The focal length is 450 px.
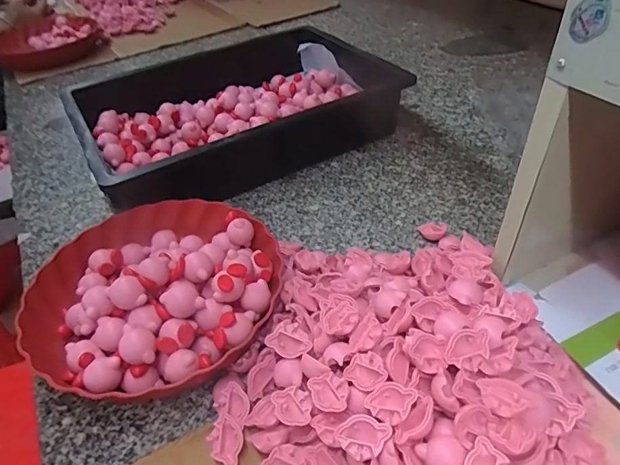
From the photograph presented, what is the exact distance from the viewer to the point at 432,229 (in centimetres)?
51.6

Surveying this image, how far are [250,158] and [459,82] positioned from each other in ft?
1.458

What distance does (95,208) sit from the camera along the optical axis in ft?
1.970

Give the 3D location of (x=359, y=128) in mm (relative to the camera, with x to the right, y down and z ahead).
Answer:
(72, -151, 658)

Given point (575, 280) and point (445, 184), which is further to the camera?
point (445, 184)

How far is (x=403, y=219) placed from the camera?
21.72 inches

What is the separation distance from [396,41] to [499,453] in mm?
877

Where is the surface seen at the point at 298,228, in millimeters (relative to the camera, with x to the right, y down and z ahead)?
(-14, -5, 555)

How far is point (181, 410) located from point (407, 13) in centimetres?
103.2

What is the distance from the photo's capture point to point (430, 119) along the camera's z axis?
2.380 ft

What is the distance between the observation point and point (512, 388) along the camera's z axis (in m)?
0.314

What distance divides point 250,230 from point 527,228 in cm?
27.0

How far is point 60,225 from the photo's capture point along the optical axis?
1.886 ft

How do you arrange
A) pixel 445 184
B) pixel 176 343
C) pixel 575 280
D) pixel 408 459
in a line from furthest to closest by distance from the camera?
pixel 445 184 → pixel 575 280 → pixel 176 343 → pixel 408 459

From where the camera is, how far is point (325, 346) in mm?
368

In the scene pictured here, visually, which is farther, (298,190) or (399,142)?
(399,142)

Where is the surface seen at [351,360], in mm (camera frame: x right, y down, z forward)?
(32, 99, 352)

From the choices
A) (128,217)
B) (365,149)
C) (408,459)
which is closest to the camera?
(408,459)

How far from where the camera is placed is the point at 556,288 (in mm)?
446

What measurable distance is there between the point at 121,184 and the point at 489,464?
1.432 ft

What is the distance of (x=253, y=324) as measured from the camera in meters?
0.394

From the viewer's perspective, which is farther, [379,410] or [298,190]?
[298,190]

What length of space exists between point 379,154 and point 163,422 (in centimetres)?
44.7
